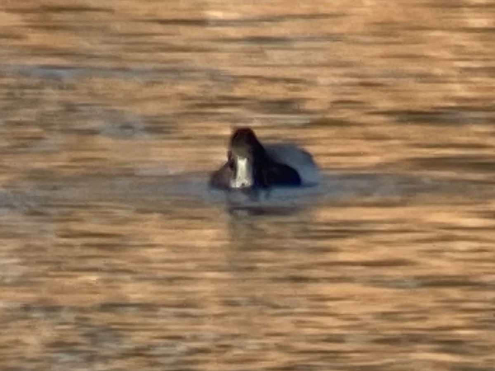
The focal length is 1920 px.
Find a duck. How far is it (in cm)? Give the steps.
Location: (262, 165)
Endpoints: (213, 171), (317, 167)
Size in pixels = sqrt((317 - 213)^2 + (171 - 167)^2) = 104 px
Real size: about 16.0 cm
Distance = focal length * real size / size in pixels = 1920 * 16.0 / 104 = 295.4 cm
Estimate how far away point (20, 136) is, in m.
3.040
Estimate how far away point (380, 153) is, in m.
3.001
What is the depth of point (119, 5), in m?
3.106
